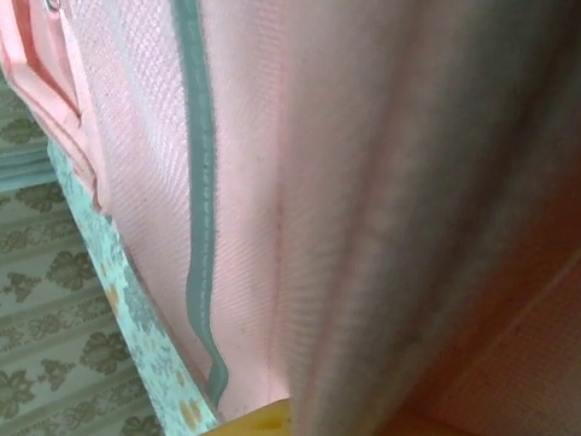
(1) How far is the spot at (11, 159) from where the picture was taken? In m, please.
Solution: 0.755 metres
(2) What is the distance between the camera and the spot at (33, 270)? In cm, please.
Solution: 73.8 centimetres
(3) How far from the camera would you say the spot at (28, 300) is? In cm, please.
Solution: 71.7 centimetres
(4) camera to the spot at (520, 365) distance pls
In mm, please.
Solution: 59 millimetres
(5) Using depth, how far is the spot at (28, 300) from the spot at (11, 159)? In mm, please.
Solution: 221 millimetres
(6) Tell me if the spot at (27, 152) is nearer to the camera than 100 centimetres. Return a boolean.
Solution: true
